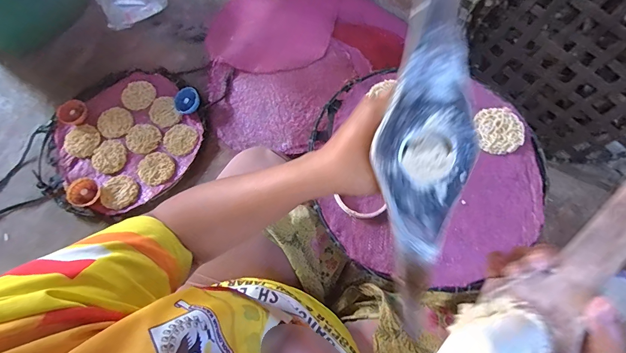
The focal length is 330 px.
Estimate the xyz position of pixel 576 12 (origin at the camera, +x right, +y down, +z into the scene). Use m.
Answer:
(0.428, -0.267, 0.540)

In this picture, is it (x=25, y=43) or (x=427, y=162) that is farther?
(x=25, y=43)

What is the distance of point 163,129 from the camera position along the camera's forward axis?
77.8cm

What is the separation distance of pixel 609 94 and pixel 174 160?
0.853 meters

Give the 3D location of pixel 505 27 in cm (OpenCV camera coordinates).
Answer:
(36.7, -28.3, 63.1)

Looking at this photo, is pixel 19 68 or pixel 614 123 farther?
pixel 19 68

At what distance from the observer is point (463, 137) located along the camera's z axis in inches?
8.85

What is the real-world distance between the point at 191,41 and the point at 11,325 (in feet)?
2.744

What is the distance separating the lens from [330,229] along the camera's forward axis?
47.5cm

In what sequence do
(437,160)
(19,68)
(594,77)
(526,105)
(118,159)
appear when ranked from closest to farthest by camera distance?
1. (437,160)
2. (594,77)
3. (526,105)
4. (118,159)
5. (19,68)

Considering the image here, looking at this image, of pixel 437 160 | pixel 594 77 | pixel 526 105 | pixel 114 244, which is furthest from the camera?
pixel 526 105

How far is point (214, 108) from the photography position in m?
0.799

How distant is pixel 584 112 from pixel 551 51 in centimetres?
13.4

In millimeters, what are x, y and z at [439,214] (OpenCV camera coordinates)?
(92, 27, 241)

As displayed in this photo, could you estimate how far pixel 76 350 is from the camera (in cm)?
19.0

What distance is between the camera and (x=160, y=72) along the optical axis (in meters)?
0.831

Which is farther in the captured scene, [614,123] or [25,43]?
[25,43]

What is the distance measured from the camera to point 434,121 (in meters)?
0.221

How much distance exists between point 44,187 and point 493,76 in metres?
1.001

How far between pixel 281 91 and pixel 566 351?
0.693 m

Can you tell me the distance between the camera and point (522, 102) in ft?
2.215

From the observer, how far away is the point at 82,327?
0.668 feet

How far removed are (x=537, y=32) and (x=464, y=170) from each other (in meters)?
0.530
